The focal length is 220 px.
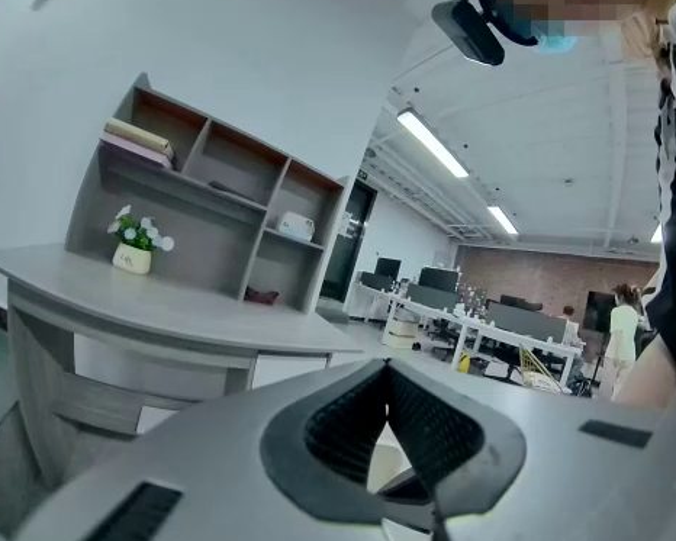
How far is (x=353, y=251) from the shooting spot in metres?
4.207

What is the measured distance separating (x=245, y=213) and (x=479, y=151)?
2.891 m

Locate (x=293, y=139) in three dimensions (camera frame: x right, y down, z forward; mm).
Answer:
(-212, -568, 876)

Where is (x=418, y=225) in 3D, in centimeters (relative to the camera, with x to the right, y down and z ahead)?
(178.1, -100.7, 456.1)

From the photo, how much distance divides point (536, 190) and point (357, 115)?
10.472ft

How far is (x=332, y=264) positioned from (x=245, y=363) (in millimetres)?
3583

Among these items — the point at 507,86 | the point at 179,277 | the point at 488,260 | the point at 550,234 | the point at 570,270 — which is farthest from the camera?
the point at 488,260

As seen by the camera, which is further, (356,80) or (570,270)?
(570,270)

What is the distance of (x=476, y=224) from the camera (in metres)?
4.009

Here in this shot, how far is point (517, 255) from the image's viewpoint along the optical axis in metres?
3.883

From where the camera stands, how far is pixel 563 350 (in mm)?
1215

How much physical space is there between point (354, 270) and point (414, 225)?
1715 mm

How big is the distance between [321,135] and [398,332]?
2.841 metres

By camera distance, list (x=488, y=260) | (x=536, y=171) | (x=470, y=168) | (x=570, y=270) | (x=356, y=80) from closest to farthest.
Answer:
(x=356, y=80) → (x=536, y=171) → (x=470, y=168) → (x=570, y=270) → (x=488, y=260)

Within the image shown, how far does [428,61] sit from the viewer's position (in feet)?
4.442

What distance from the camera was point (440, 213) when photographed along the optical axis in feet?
14.217

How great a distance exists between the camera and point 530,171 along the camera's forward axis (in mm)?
2057

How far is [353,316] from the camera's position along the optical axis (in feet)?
14.005

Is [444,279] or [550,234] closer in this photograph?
[444,279]

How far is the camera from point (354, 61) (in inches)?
35.78

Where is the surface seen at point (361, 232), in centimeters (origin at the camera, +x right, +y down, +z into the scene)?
(45.4, -73.2, 416.1)

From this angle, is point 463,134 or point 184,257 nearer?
point 184,257

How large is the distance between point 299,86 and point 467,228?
471.3 centimetres
